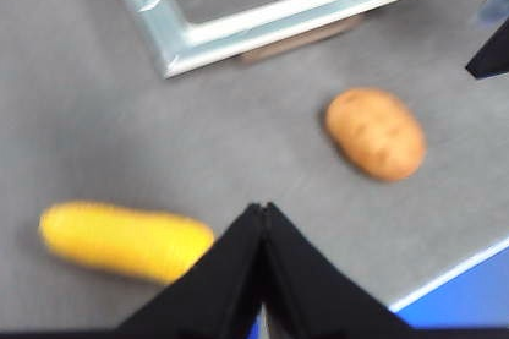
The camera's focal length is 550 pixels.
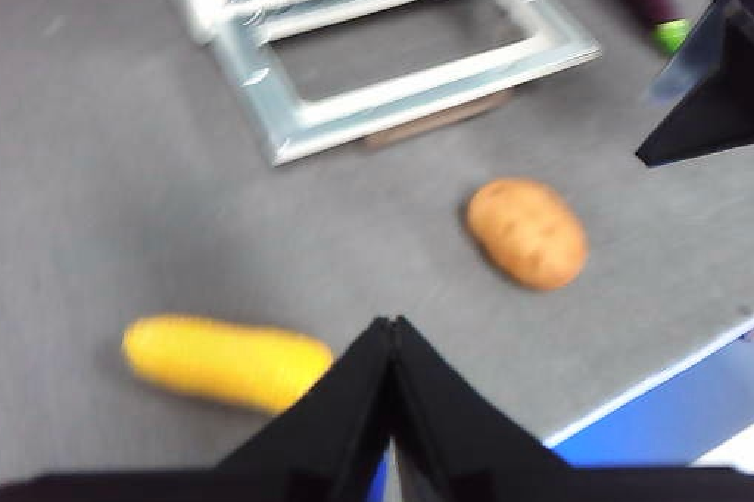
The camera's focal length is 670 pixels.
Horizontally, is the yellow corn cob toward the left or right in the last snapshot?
Left.
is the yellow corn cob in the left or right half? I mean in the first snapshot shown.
Left.
